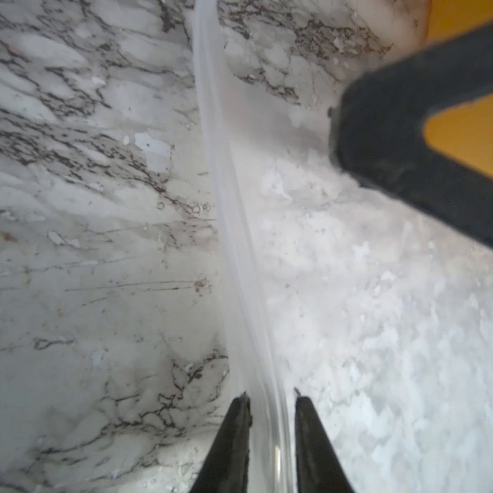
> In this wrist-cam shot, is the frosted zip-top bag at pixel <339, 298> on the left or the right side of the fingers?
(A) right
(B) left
A
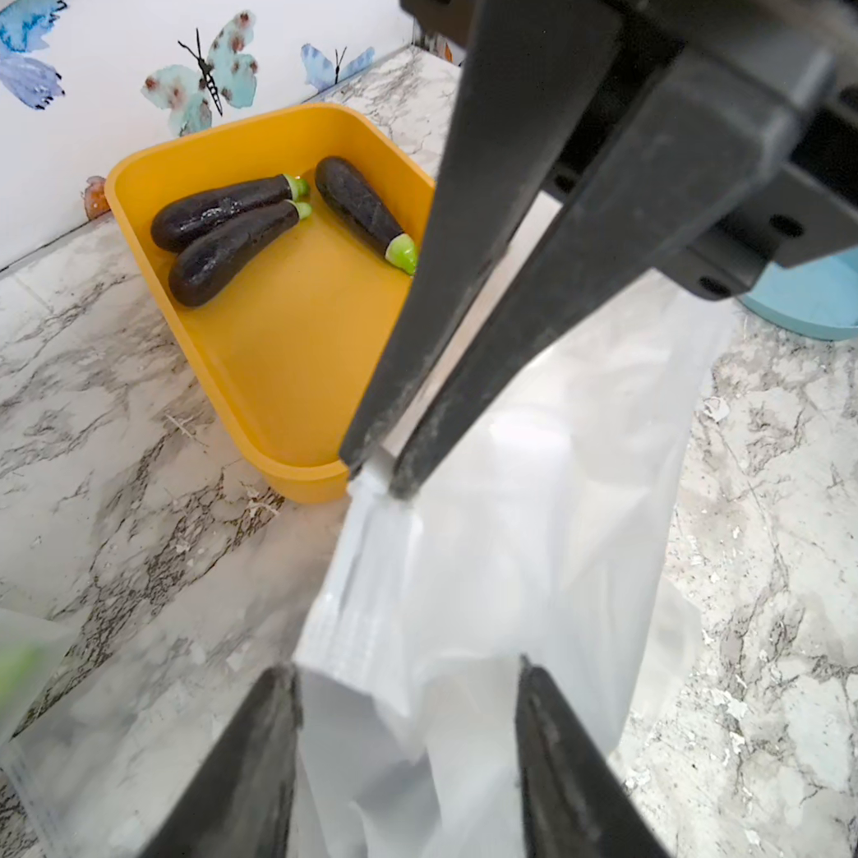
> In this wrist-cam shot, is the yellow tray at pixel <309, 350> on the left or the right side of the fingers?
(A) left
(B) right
A
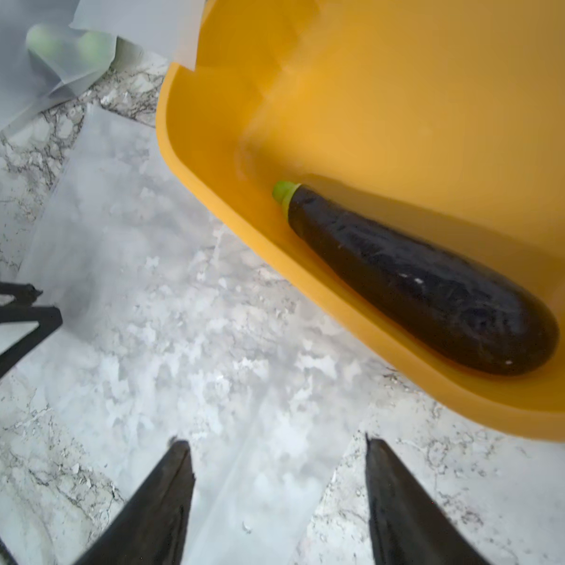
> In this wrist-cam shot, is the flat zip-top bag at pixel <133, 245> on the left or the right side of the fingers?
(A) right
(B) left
B
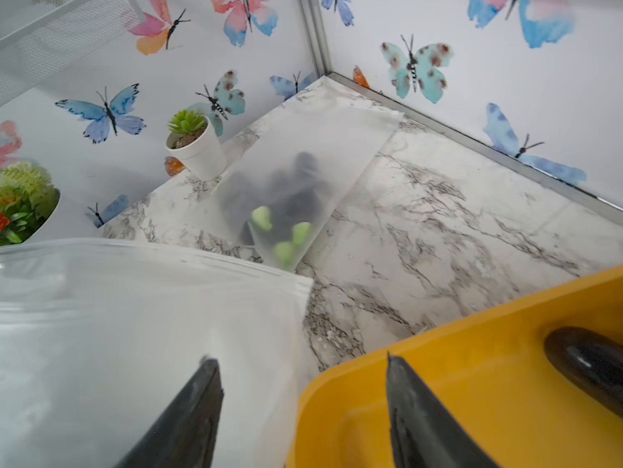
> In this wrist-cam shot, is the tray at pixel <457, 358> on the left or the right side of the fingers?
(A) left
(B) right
B
